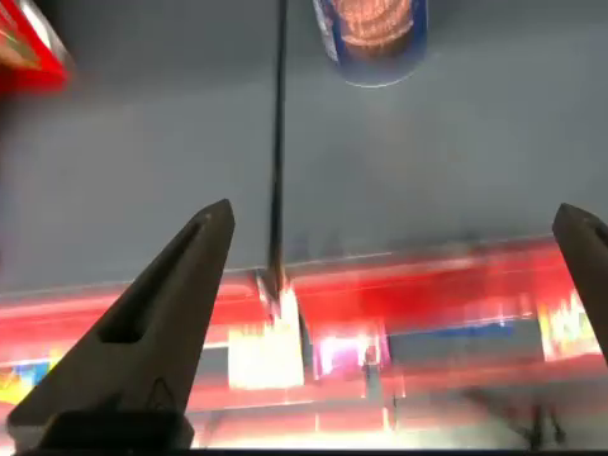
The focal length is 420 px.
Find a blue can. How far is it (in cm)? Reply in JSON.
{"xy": [373, 31], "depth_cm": 21.1}
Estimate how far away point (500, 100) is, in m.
0.221
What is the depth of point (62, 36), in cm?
30.8
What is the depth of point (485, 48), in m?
0.238
